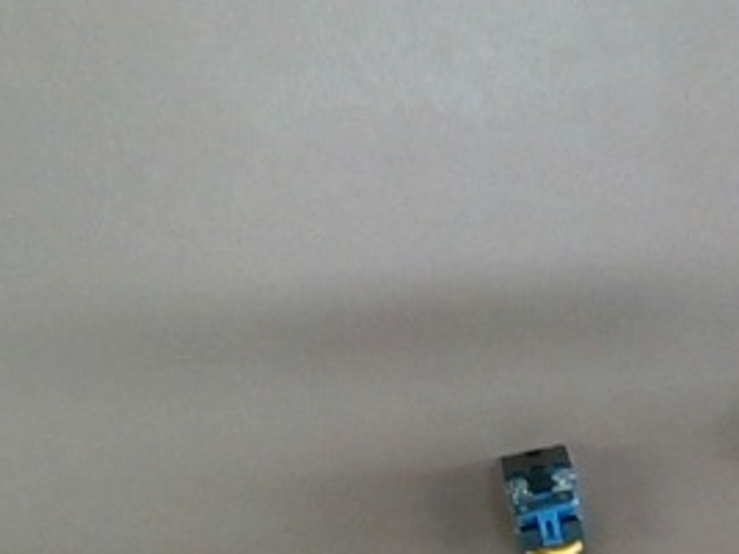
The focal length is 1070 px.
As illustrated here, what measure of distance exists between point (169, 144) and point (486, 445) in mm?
186

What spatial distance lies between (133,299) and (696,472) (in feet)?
0.845

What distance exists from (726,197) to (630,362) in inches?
3.27

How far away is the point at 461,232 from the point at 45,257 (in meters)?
0.177

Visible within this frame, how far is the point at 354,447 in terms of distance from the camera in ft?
1.556

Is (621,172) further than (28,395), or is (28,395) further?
(28,395)

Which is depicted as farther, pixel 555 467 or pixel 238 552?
pixel 238 552

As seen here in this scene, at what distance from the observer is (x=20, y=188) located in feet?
1.558

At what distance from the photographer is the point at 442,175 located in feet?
1.499

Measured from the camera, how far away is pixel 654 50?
44.2 centimetres

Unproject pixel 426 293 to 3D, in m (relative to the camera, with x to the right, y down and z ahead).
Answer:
(0.025, 0.007, 0.463)

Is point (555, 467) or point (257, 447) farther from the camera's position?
point (257, 447)

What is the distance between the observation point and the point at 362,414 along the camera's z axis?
0.472 meters

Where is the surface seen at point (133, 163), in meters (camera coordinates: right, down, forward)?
(-0.097, -0.047, 0.469)

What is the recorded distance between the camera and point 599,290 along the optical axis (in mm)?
456

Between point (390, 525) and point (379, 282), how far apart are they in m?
0.109

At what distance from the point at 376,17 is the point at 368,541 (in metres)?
0.227

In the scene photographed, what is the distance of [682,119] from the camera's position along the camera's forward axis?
0.444 meters

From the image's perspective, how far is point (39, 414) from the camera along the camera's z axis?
0.485 m

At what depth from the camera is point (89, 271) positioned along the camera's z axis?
1.561 ft

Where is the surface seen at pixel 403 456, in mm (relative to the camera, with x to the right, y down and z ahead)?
(16, 80, 473)
